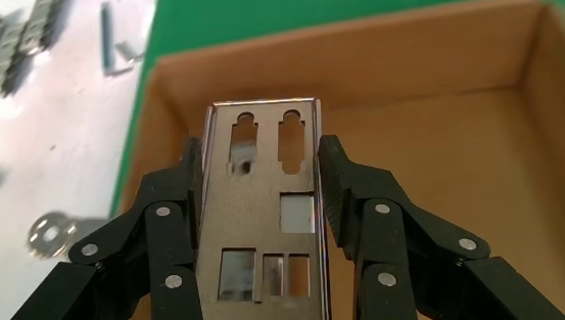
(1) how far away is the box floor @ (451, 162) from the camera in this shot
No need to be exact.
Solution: 21cm
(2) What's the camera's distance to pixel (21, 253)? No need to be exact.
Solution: 37cm
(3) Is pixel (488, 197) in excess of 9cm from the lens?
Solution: yep
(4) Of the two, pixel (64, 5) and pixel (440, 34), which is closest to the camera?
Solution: pixel (440, 34)
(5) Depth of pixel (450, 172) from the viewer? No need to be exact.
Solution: 21cm
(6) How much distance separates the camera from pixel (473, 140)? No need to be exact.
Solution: 22cm
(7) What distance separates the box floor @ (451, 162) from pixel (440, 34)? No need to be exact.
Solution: 6cm
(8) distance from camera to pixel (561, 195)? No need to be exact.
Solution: 20cm
